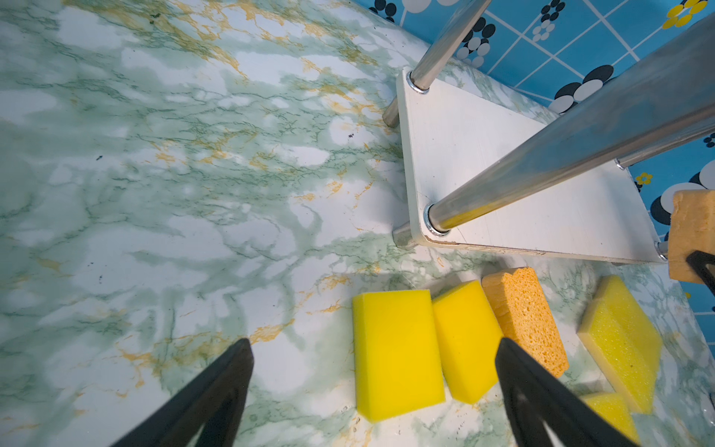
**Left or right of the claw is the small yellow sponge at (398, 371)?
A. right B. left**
A

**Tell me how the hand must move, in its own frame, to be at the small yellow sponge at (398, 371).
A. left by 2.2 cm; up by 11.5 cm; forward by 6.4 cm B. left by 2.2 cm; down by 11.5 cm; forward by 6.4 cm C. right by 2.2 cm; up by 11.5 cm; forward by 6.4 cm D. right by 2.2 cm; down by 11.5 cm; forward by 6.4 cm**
D

